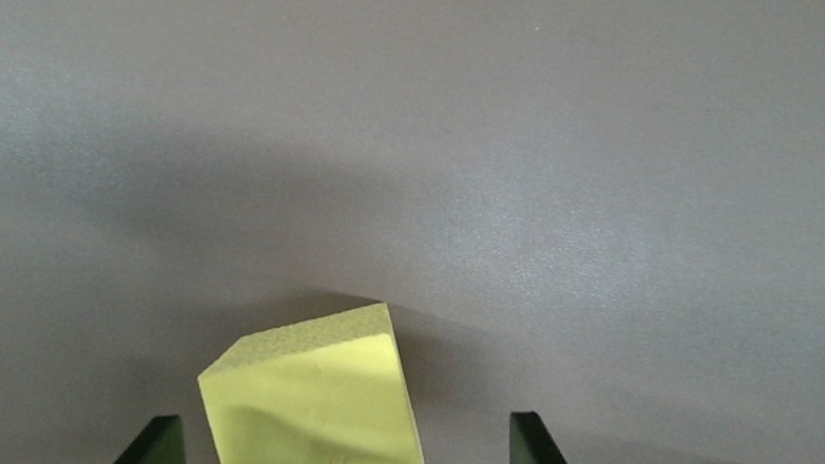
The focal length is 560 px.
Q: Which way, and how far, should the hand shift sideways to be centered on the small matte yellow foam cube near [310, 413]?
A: Close to 11 mm to the left.
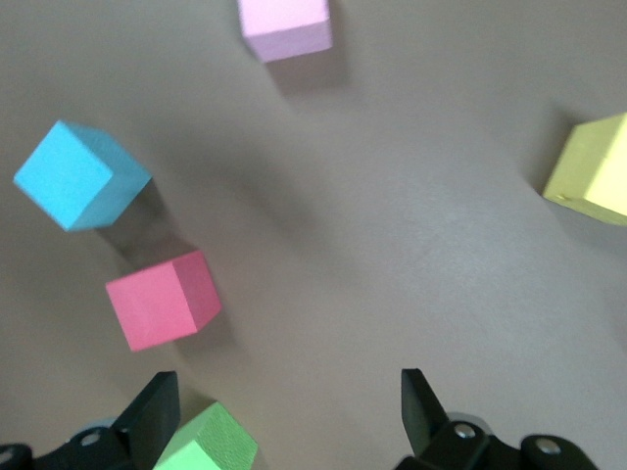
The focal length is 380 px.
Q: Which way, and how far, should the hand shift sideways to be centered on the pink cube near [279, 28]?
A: Close to 13 mm to the left.
